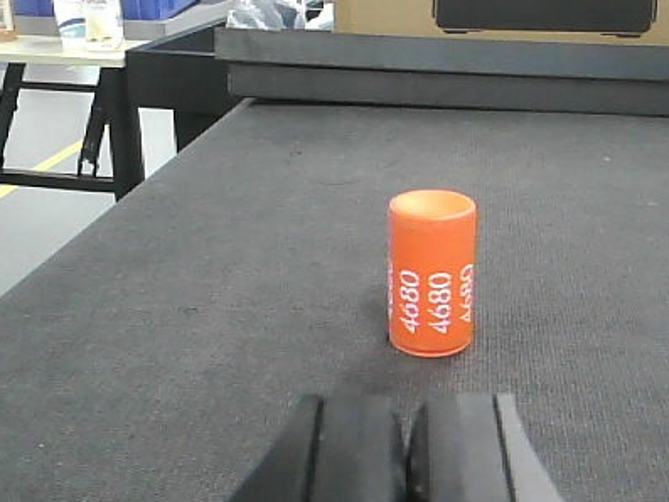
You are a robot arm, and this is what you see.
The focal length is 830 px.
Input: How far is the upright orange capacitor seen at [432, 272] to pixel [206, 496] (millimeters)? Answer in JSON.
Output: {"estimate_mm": 151}
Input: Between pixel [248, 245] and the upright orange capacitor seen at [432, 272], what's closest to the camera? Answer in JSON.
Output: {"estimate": "upright orange capacitor seen at [432, 272]"}
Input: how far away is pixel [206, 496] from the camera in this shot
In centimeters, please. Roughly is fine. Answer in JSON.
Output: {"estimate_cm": 35}
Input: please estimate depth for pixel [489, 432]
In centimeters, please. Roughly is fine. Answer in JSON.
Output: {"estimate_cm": 10}
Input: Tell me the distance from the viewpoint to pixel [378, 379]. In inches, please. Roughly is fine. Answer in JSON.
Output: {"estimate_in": 17}
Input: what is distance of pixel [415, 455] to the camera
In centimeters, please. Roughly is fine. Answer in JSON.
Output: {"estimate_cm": 10}
